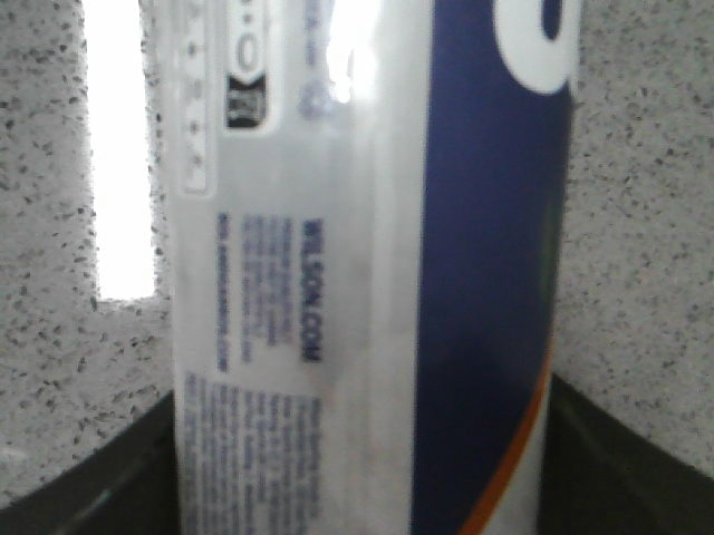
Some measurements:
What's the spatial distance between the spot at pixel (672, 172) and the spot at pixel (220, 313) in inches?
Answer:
Approx. 7.1 in.
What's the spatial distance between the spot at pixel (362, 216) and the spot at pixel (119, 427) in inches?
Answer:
Approx. 5.3 in.
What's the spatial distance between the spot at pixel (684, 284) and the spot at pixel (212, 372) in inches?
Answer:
Approx. 7.2 in.
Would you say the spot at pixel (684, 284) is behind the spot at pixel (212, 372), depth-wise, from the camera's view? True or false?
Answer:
True.
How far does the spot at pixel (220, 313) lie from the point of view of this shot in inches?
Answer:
Approx. 2.8 in.
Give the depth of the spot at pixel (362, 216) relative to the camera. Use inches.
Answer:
Approx. 2.5 in.
